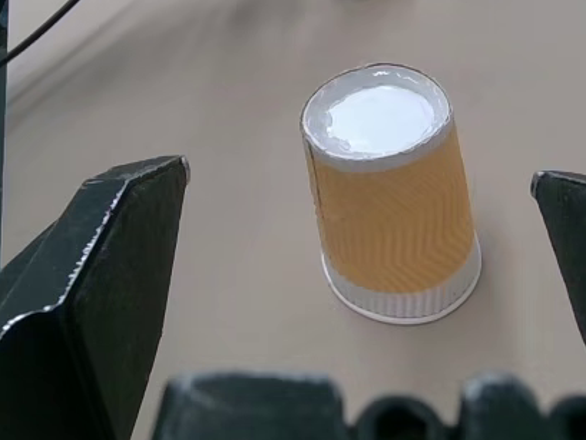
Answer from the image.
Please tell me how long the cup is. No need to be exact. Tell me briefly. around 4 inches
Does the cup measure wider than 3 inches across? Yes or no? No
